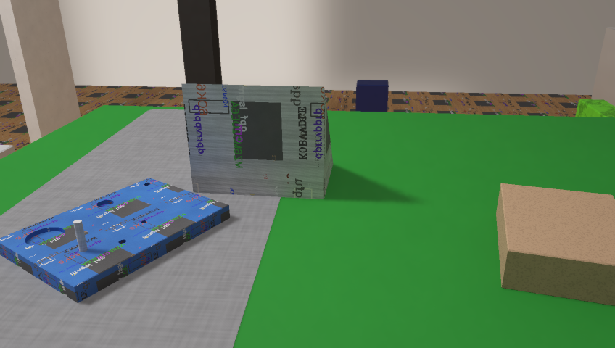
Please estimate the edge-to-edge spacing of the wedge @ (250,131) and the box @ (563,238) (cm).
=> 16.0 cm
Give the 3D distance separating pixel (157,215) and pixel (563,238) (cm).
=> 32.2 cm
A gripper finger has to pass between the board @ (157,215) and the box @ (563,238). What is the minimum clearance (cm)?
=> 23.2 cm
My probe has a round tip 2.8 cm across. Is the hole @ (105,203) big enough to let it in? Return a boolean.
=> False
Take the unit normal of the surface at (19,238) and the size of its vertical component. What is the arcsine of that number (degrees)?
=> 90°
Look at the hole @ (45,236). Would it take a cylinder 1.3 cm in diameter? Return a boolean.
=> True
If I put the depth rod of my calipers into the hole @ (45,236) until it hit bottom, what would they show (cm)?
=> 0.4 cm
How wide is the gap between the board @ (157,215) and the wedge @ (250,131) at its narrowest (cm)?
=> 1.9 cm
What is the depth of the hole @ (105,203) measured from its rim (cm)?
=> 0.4 cm
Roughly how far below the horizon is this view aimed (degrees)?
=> 23°
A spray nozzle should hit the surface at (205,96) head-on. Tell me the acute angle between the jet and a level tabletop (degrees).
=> 0°
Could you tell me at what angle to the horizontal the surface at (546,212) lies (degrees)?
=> 0°
